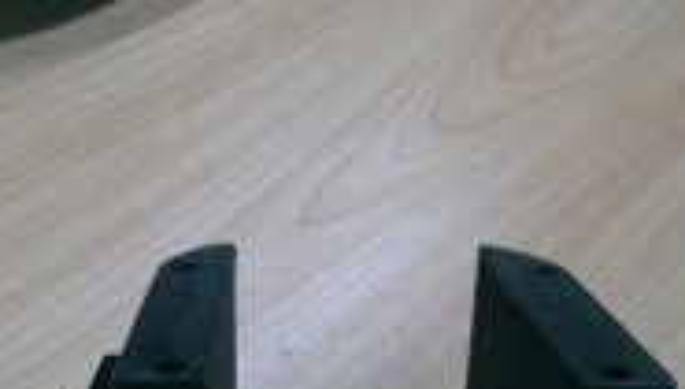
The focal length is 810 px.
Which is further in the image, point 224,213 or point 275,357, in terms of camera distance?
point 224,213

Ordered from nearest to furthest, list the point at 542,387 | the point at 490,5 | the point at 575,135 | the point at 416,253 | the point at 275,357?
1. the point at 542,387
2. the point at 275,357
3. the point at 416,253
4. the point at 575,135
5. the point at 490,5

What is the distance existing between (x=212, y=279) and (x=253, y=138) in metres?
0.103

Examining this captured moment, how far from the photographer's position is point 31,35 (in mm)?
210

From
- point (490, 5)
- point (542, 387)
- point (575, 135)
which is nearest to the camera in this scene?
point (542, 387)

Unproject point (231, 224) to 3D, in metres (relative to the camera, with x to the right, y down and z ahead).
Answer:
(-0.024, 0.007, 0.173)

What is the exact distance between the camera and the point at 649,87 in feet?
0.723

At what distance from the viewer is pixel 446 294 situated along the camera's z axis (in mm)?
166

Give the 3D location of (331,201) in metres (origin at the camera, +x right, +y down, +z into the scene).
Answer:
(-0.003, 0.002, 0.180)

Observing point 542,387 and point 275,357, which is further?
point 275,357

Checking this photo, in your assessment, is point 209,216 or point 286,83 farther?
point 286,83

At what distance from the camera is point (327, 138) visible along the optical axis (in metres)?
0.194

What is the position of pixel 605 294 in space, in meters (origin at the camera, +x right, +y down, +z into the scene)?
(0.054, 0.021, 0.170)

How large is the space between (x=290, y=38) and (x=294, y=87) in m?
0.020

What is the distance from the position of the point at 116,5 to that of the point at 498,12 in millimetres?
107

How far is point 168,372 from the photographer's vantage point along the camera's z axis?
0.074m

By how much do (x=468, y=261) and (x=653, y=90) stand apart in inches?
3.26

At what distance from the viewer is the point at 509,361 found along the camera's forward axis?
0.091 m

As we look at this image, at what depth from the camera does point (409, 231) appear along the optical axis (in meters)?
0.176

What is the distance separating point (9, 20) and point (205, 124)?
61 millimetres

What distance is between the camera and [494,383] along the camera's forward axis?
9.6 centimetres

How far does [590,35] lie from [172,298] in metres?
0.179

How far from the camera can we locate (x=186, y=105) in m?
0.197
